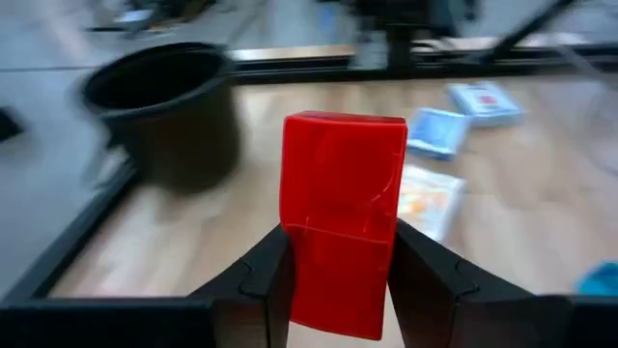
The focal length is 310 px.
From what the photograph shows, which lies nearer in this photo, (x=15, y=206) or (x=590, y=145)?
(x=590, y=145)

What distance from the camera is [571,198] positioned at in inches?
12.83

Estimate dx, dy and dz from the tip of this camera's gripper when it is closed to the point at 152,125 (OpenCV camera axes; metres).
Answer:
(-0.161, -0.068, 0.186)

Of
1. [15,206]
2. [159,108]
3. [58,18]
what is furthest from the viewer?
[58,18]

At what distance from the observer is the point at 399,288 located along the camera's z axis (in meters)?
0.088

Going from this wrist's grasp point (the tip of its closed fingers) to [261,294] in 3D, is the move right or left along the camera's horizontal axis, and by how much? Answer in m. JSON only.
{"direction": "left", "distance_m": 0.020}

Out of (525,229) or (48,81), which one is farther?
(48,81)

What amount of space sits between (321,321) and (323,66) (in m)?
0.558

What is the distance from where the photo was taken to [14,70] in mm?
3173

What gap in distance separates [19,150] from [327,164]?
2828 millimetres

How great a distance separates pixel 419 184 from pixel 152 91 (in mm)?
361

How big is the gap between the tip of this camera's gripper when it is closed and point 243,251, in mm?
232

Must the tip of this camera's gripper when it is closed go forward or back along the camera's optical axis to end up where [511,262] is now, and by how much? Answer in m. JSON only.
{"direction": "forward", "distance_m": 0.171}

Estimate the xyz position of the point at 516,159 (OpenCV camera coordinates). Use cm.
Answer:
(24.8, -2.0, 37.7)

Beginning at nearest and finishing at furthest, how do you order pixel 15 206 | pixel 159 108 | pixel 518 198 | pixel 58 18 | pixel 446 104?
pixel 159 108 → pixel 518 198 → pixel 446 104 → pixel 15 206 → pixel 58 18

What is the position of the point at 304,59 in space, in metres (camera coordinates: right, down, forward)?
(-0.014, -0.231, 0.616)

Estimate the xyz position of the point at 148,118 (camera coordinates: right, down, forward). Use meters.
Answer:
(-0.151, -0.054, 0.288)

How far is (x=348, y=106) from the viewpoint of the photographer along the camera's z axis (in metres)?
0.504

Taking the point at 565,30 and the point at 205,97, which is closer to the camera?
the point at 205,97

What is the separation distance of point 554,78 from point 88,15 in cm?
543.7

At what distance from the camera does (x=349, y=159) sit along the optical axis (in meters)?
0.080

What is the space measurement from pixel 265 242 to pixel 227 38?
349.0 cm

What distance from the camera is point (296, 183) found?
8.5cm

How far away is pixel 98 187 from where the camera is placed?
0.385 m

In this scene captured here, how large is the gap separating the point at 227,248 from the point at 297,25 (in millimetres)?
3323

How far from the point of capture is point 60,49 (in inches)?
136.44

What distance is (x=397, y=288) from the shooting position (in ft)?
0.292
